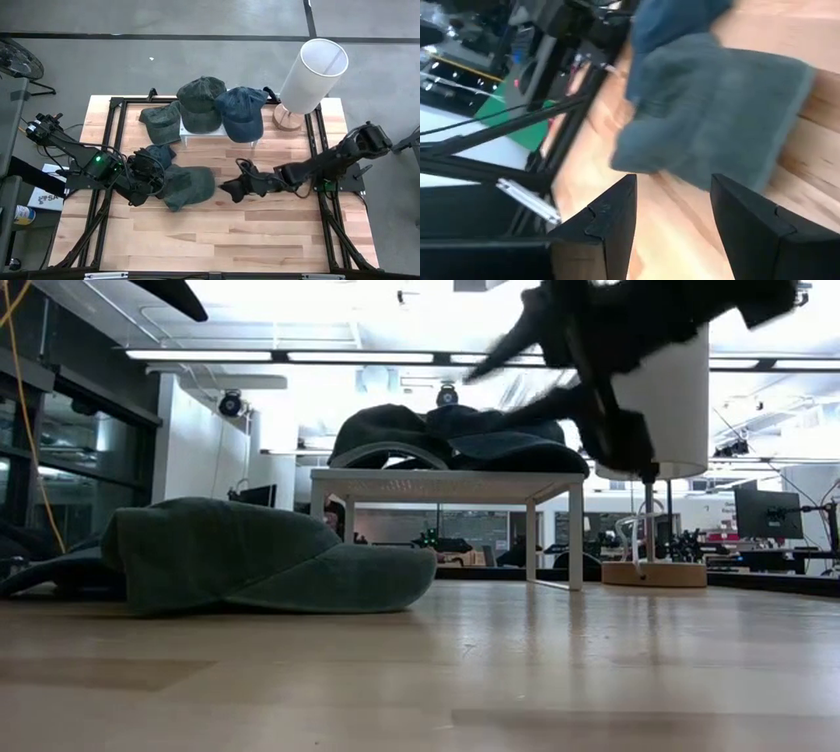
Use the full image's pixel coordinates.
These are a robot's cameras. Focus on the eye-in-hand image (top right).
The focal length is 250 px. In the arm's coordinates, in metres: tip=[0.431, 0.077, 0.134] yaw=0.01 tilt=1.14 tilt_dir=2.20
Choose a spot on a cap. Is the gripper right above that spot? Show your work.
Cap: at (712, 109)
Where the gripper would land: (815, 218)
Error right in the picture ≈ -0.043 m
Error up in the picture ≈ 0.098 m
Picture right, in the arm's axes = (cos(yaw), sin(yaw)) = (cos(0.01), sin(0.01)) = (1.000, 0.010)
Picture up, in the arm's axes = (-sin(yaw), cos(yaw)) = (-0.010, 1.000)
Move = error right × picture right + error up × picture up = -0.043 × (1.000, 0.010) + 0.098 × (-0.010, 1.000) = (-0.044, 0.098) m
Target = tip + move = (0.431, 0.077) + (-0.044, 0.098) = (0.387, 0.175) m
Distance to move = √((-0.044)² + 0.098²) = 0.107 m
Lined up (within 0.02 m)? 0.107 ≥ 0.02, so no
